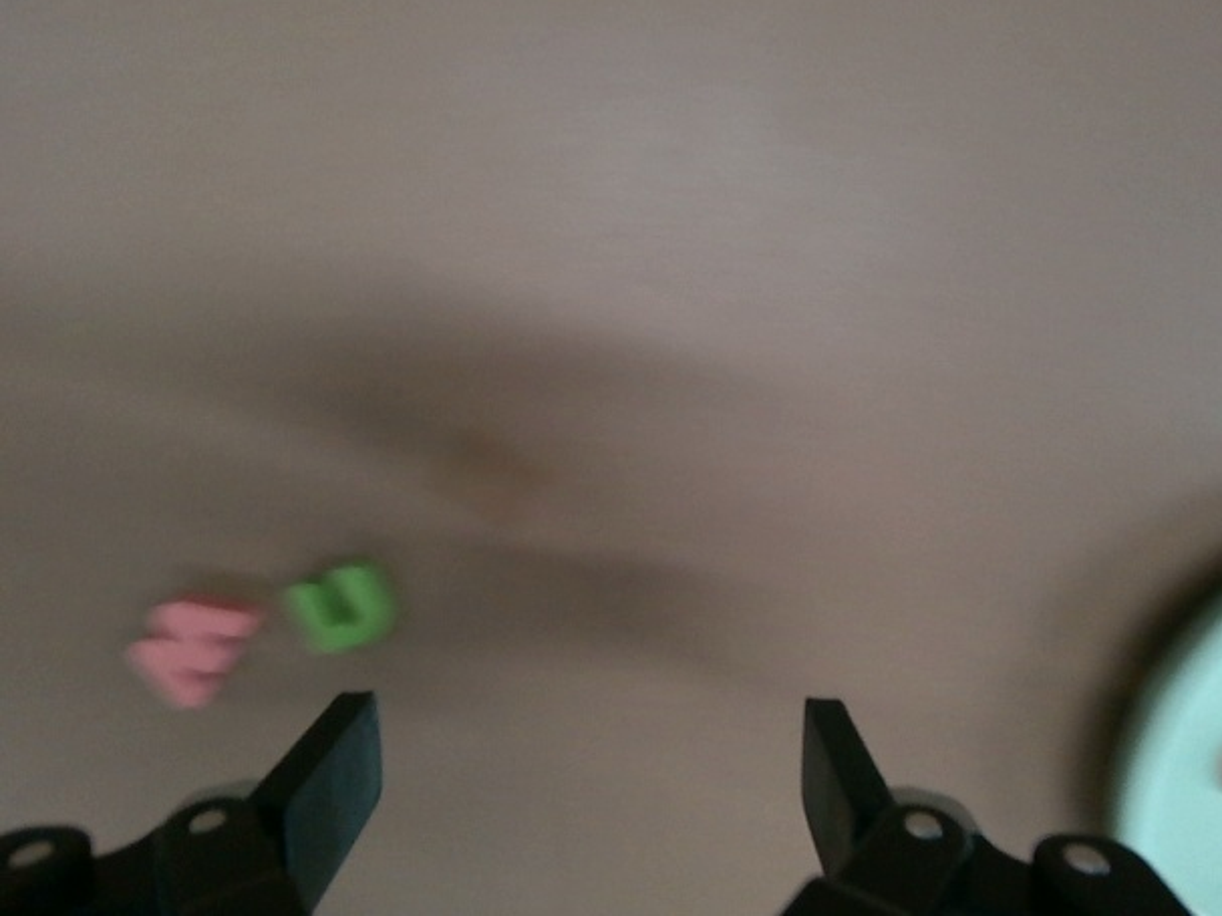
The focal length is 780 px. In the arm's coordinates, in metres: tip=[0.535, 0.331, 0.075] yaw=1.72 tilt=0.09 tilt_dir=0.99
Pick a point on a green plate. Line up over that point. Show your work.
Green plate: pixel (1220, 753)
Going straight down, the gripper lands at: (593, 579)
Offset right in the picture ~ 0.215 m
Offset up in the picture ~ -0.071 m
Picture right, in the arm's axes = (cos(yaw), sin(yaw)) = (cos(1.72), sin(1.72)) = (-0.149, 0.989)
Picture up, in the arm's axes = (-sin(yaw), cos(yaw)) = (-0.989, -0.149)
Move = offset right * picture right + offset up * picture up = 0.215 * (-0.149, 0.989) + (-0.071) * (-0.989, -0.149) = (0.038, 0.223) m
Target = tip + move = (0.535, 0.331) + (0.038, 0.223) = (0.573, 0.554) m
Length of the move = sqrt(0.038**2 + 0.223**2) = 0.226 m
Lined up before moving (within 0.02 m)? 0.226 >= 0.02, so no
